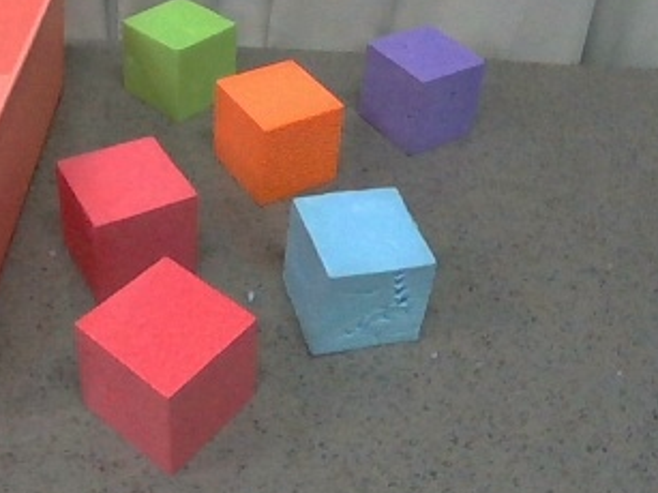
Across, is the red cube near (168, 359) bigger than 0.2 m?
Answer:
No.
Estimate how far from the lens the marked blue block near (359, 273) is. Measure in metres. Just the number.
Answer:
0.421
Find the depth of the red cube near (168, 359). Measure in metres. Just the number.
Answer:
0.371
